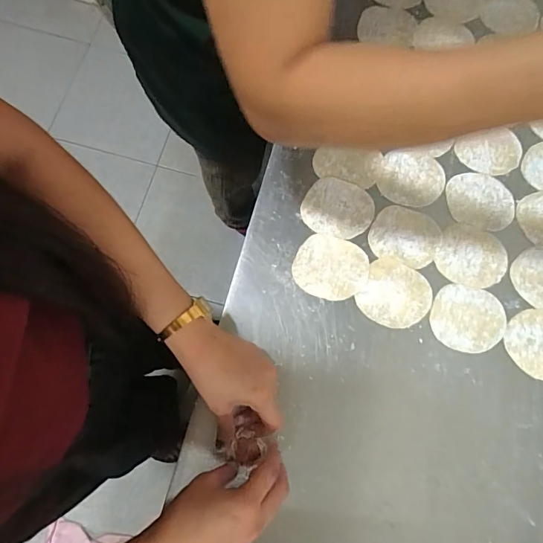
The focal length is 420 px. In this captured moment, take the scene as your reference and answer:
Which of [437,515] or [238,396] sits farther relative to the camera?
[437,515]

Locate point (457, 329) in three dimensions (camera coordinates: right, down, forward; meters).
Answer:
(0.212, 0.067, 0.481)

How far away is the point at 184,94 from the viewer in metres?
0.661

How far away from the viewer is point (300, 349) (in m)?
0.471

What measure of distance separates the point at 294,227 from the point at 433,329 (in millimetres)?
200

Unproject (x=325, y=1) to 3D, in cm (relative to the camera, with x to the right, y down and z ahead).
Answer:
(3.6, -17.9, 27.7)

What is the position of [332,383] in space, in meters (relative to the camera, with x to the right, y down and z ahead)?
(0.067, 0.123, 0.461)

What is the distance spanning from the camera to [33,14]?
150.2cm

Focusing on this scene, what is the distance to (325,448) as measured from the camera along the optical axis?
1.460 feet

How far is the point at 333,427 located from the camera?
1.473 feet

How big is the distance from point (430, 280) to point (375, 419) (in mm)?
173

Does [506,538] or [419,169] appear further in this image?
[419,169]

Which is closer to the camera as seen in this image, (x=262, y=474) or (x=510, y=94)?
(x=510, y=94)

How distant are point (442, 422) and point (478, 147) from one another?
1.127 ft

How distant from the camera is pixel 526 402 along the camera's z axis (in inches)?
18.20

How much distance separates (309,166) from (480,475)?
39.6 centimetres

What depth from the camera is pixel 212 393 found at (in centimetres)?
39.5

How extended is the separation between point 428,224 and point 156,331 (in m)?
0.343

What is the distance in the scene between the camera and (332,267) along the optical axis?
0.494 meters

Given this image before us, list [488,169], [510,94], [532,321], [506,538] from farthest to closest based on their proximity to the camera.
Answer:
[488,169]
[532,321]
[506,538]
[510,94]

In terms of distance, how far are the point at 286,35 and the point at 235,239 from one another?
1.050 m

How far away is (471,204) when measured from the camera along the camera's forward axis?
523mm

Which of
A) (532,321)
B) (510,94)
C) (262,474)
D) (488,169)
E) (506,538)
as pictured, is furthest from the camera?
(488,169)
